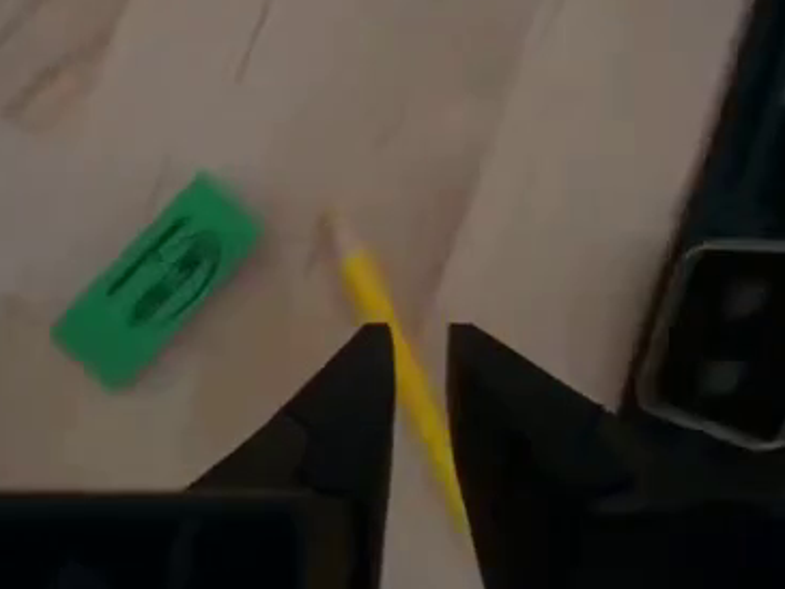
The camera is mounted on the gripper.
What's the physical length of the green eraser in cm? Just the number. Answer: 5.0
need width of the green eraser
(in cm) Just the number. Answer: 2.1
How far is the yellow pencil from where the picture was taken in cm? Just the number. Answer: 17.3
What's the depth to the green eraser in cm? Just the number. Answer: 15.5
